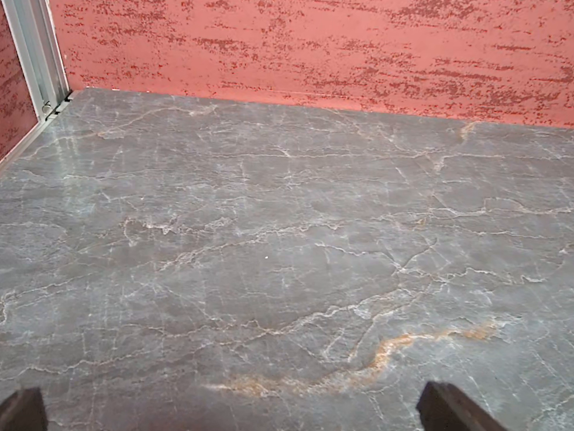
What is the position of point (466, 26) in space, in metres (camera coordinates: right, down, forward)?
(0.176, -0.179, 0.410)

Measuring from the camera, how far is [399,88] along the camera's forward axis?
0.453 meters

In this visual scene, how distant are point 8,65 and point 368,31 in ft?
1.279

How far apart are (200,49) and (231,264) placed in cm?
26.8

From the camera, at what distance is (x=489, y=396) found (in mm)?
230

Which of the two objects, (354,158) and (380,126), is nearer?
(354,158)

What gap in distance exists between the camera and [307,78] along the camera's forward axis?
44.8 centimetres

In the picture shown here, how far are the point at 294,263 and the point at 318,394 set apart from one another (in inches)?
3.28

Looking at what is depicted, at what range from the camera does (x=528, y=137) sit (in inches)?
16.74

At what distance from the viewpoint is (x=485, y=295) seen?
0.278 m

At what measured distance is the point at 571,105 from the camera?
464 mm

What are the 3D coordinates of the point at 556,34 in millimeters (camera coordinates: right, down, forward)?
(261, -169, 415)

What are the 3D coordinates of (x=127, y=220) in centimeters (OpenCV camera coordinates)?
(-12.2, 0.3, 28.6)

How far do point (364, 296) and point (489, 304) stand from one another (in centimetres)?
7.7

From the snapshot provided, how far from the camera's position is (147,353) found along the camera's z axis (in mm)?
218

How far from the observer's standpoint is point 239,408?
20.5 cm

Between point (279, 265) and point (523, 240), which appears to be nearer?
point (279, 265)

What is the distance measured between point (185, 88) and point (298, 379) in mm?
352

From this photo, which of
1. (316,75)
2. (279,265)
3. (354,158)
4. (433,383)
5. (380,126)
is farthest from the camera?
(316,75)

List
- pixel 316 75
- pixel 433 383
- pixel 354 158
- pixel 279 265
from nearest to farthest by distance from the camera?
1. pixel 433 383
2. pixel 279 265
3. pixel 354 158
4. pixel 316 75

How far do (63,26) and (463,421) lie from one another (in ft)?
1.638

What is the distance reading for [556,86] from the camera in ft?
1.476

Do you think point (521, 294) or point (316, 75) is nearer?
point (521, 294)
